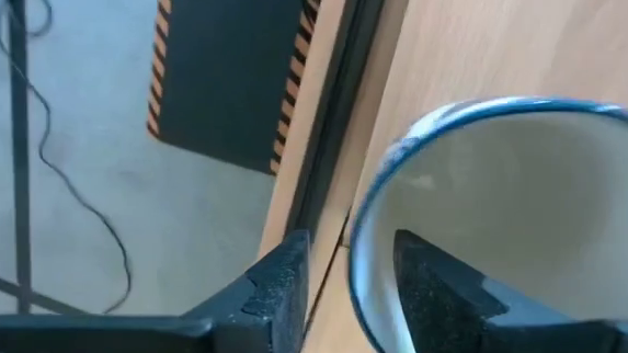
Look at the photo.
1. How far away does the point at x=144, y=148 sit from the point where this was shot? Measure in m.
1.21 meters.
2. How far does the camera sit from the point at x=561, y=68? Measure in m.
0.17 meters.
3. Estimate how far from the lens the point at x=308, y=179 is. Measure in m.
0.23 meters.
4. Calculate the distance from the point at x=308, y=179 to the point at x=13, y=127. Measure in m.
1.56 meters.
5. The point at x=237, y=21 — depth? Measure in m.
1.00 meters.
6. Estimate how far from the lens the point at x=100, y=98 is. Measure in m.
1.20 meters.
